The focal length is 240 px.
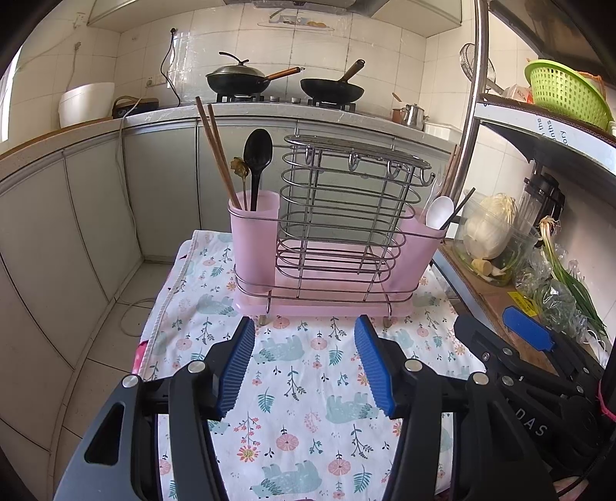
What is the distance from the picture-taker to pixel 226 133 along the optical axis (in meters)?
0.786

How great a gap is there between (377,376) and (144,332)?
31.9cm

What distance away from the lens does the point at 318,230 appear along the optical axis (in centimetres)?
106.5

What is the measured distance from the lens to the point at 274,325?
32.7 cm

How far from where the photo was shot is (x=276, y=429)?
0.677 feet

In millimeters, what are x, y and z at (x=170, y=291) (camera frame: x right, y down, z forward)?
(-212, 48, 327)

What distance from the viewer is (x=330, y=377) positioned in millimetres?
270

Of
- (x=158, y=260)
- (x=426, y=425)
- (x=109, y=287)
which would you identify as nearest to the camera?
(x=426, y=425)

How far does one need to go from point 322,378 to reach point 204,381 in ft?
0.752

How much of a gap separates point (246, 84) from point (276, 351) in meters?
1.106

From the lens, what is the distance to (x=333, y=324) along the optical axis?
335mm

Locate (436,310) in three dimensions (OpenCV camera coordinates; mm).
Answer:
(233, 88, 374)

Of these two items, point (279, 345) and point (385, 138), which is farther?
point (385, 138)

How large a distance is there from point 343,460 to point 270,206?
0.971ft

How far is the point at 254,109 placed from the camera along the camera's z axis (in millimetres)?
735

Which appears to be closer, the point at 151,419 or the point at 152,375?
the point at 151,419

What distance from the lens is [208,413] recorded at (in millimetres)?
61

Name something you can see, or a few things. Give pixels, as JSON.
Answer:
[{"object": "wire-and-pink-plastic utensil rack", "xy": [330, 239]}]
